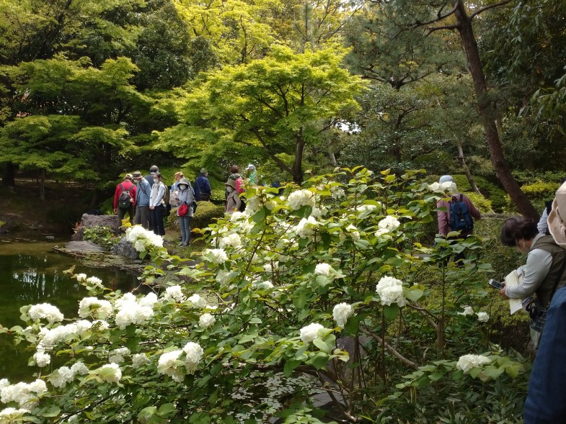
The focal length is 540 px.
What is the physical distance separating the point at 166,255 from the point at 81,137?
15059mm

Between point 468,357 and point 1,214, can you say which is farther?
point 1,214

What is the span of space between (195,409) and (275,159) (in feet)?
35.3

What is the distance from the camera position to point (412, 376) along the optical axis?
225 centimetres

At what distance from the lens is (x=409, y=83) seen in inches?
551

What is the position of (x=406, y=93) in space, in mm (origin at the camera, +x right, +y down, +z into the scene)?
(2733, -2646, 12450)

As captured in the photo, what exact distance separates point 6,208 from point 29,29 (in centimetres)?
606

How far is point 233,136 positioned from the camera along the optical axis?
12794mm

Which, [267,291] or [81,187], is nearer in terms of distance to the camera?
[267,291]

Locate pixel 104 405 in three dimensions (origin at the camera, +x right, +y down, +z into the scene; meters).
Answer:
(-0.83, 0.90, 2.45)

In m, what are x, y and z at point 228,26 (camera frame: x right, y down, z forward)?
(-2.17, -7.24, 21.13)

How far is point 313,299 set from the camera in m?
2.47

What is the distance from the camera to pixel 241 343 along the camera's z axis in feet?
7.23

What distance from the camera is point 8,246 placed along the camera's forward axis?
44.3 feet

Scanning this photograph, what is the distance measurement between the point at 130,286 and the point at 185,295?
6.14m

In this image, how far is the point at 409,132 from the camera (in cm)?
1237

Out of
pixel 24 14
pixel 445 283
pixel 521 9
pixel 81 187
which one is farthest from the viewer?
pixel 81 187

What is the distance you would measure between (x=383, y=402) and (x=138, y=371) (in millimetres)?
1141

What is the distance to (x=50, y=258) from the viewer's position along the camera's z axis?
1161 centimetres

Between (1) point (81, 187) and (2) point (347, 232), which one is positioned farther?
(1) point (81, 187)

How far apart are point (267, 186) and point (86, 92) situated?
16.6 m

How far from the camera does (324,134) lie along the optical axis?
45.6ft

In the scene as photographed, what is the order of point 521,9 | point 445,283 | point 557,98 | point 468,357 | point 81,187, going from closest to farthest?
point 468,357 → point 445,283 → point 557,98 → point 521,9 → point 81,187
